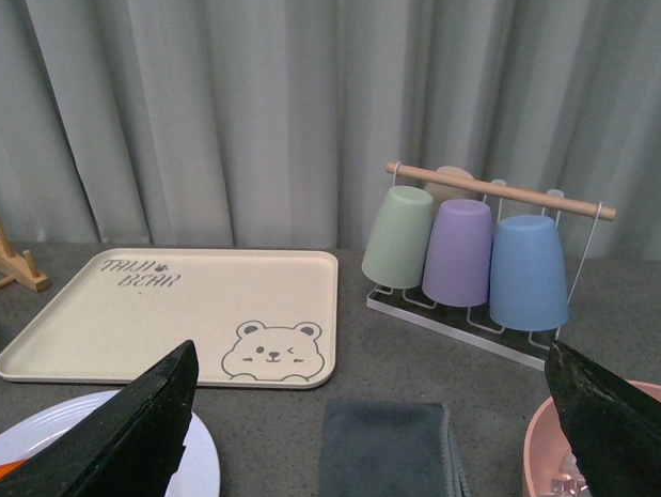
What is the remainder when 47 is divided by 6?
The remainder when 47 is divided by 6 is 5.
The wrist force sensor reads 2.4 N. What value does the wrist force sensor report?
2.4 N
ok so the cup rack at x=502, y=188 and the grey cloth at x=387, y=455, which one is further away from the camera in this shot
The cup rack.
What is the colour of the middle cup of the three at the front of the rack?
Purple
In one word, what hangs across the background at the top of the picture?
Curtain
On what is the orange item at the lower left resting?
The orange item is resting on a white plate.
